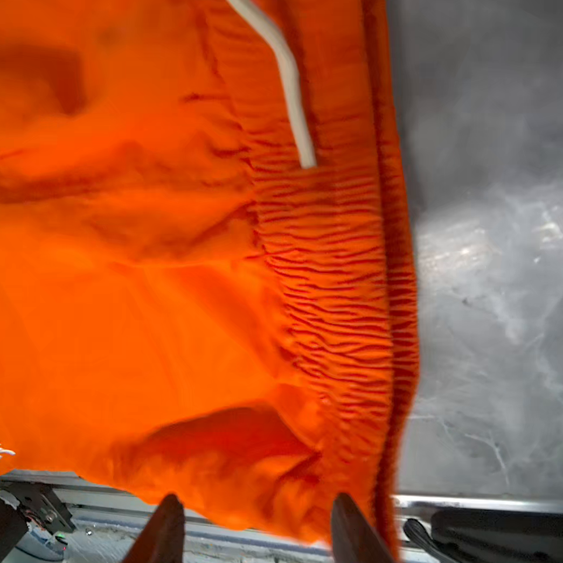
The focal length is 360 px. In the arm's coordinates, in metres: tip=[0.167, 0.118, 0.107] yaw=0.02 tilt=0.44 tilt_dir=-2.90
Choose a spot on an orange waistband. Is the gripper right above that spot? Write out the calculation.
Orange waistband: at (339, 305)
Where the gripper would land: (317, 348)
Gap right in the picture: about 0.006 m
Gap up in the picture: about 0.020 m
Picture right, in the arm's axes = (cos(yaw), sin(yaw)) = (cos(0.02), sin(0.02)) = (1.000, 0.020)
Picture up, in the arm's axes = (-sin(yaw), cos(yaw)) = (-0.020, 1.000)
Move = gap right * picture right + gap up * picture up = 0.006 * (1.000, 0.020) + 0.020 * (-0.020, 1.000) = (0.006, 0.020) m
Goal = tip + move = (0.167, 0.118) + (0.006, 0.020) = (0.173, 0.138) m
Distance to move = sqrt(0.006^2 + 0.020^2) = 0.021 m
Lined up (within 0.02 m)? 0.021 >= 0.02, so no
